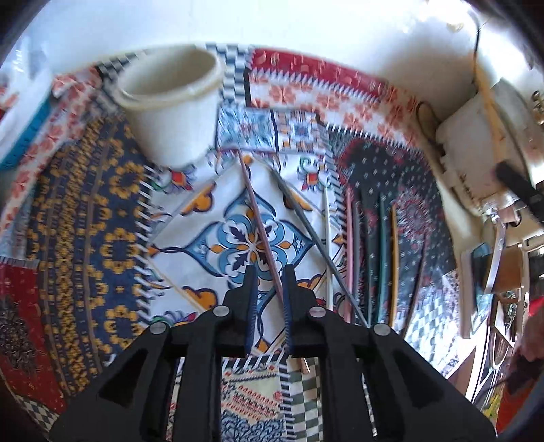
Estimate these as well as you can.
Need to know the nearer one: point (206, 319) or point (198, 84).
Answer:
point (206, 319)
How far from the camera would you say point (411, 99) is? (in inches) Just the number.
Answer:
12.3
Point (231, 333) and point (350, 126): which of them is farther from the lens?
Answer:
point (350, 126)
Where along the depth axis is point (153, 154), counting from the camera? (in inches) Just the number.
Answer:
6.5
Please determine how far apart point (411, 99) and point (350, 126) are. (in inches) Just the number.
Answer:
8.3
